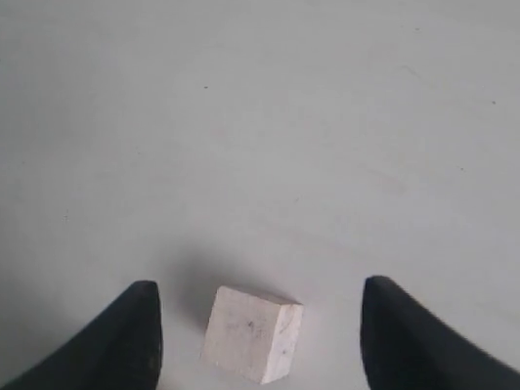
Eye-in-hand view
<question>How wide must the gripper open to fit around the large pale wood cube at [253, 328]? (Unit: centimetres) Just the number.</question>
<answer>5.1</answer>
